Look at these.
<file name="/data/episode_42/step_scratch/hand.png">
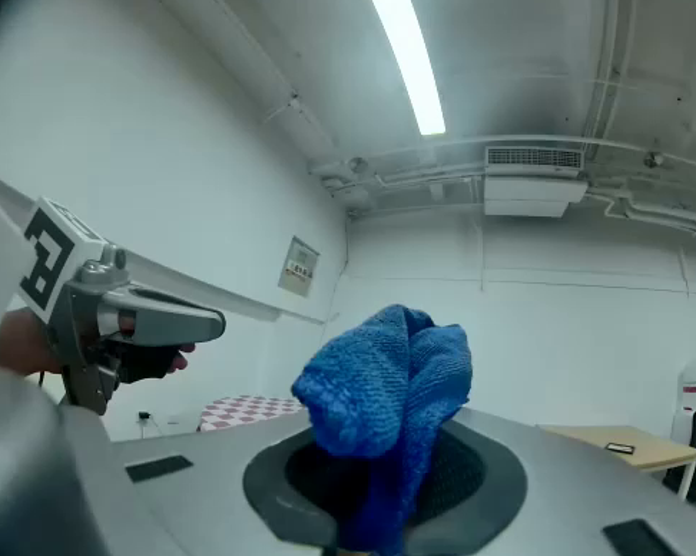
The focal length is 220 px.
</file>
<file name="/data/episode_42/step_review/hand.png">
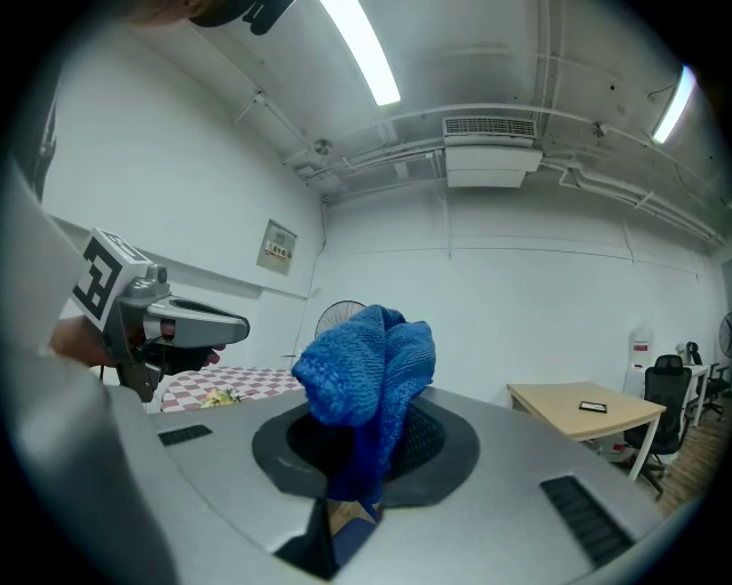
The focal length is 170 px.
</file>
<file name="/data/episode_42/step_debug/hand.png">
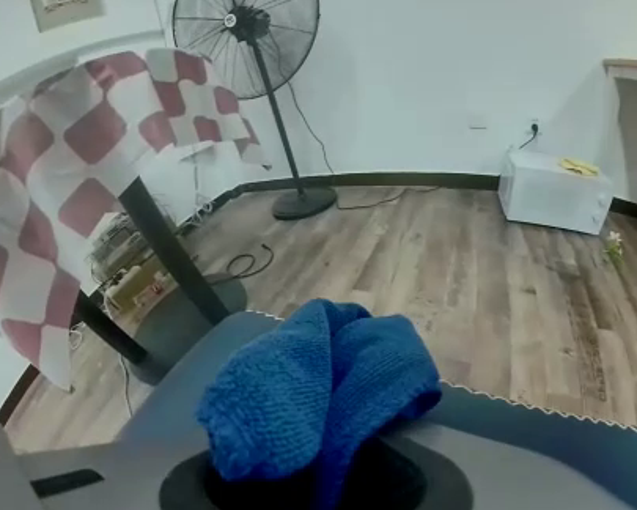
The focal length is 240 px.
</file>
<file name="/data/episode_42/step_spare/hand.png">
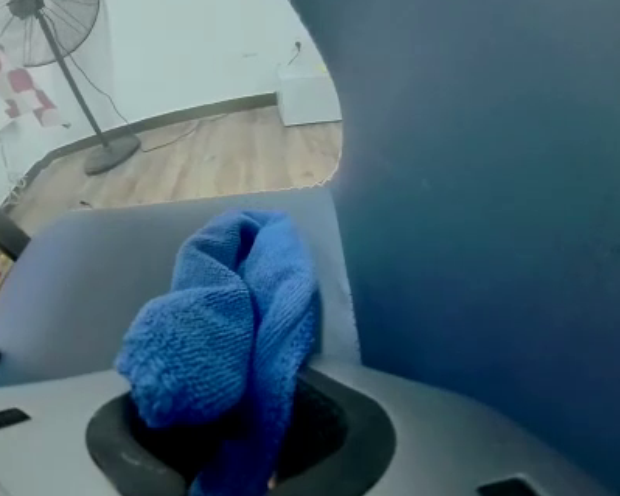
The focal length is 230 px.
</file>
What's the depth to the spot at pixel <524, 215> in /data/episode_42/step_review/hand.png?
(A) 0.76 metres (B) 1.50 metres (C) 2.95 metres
B
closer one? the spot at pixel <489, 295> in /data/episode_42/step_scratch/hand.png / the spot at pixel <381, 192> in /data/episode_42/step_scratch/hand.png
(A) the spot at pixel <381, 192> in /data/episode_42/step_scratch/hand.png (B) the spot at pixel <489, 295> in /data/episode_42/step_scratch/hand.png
B
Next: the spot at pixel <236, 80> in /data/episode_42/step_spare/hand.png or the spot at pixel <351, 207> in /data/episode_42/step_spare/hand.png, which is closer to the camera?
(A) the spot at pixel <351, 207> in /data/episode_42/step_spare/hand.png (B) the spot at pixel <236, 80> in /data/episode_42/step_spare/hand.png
A
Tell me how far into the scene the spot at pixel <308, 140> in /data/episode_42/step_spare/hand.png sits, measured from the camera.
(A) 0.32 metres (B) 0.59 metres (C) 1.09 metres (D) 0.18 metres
C
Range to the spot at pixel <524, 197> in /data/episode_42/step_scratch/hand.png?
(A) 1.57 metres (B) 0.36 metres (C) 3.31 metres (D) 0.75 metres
A
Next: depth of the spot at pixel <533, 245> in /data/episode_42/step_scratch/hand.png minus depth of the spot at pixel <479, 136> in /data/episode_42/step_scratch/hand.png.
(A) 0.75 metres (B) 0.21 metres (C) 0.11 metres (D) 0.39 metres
D
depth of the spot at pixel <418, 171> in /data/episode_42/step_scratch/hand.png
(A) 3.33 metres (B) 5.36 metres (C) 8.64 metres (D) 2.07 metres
D
